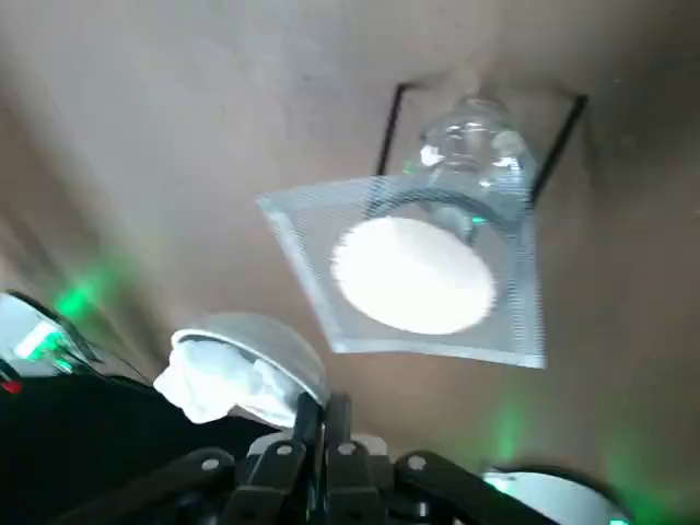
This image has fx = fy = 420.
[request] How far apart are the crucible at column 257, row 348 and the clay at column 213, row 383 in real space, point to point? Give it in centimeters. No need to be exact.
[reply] About 2 centimeters, straight-line.
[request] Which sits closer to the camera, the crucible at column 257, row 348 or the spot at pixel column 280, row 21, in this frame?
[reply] I'd say the crucible at column 257, row 348.
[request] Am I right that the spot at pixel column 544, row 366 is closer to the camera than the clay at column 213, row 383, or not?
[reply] no
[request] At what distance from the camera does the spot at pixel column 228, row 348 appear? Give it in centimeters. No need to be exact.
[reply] The spot at pixel column 228, row 348 sits about 15 centimeters away.
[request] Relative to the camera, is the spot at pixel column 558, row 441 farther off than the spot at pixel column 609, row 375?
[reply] yes
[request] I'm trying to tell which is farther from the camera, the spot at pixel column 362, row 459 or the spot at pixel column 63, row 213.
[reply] That would be the spot at pixel column 63, row 213.
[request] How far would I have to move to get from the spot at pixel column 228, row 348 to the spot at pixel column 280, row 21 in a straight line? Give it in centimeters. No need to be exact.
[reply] 23 centimeters
